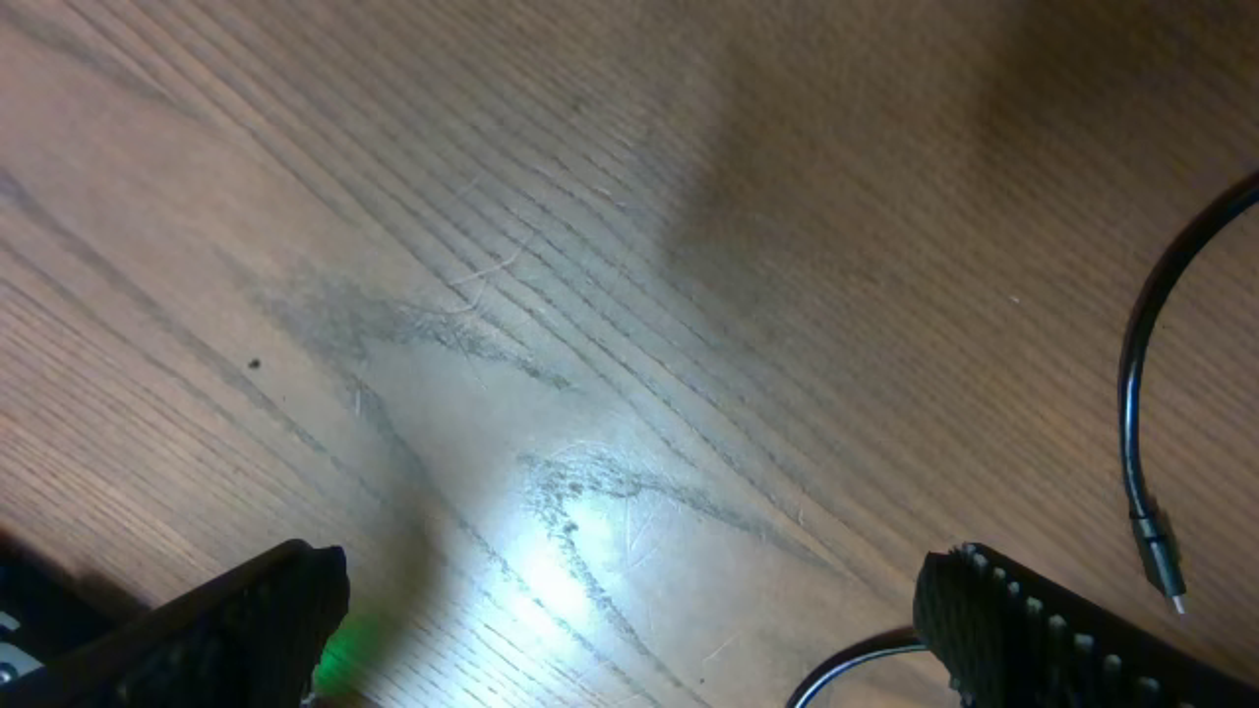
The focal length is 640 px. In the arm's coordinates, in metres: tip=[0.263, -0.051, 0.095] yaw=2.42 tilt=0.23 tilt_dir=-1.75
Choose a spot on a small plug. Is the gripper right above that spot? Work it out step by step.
Small plug: at (1151, 528)
Where the gripper would land: (671, 374)
Error right in the picture ≈ 0.144 m
Error up in the picture ≈ -0.040 m
Picture right, in the arm's axes = (cos(yaw), sin(yaw)) = (cos(2.42), sin(2.42)) = (-0.751, 0.661)
Picture up, in the arm's axes = (-sin(yaw), cos(yaw)) = (-0.661, -0.751)
Move = error right × picture right + error up × picture up = 0.144 × (-0.751, 0.661) + (-0.040) × (-0.661, -0.751) = (-0.082, 0.125) m
Goal = tip + move = (0.263, -0.051) + (-0.082, 0.125) = (0.181, 0.074) m
Distance to move = √((-0.082)² + 0.125²) = 0.149 m
Lined up (within 0.02 m)? 0.149 ≥ 0.02, so no
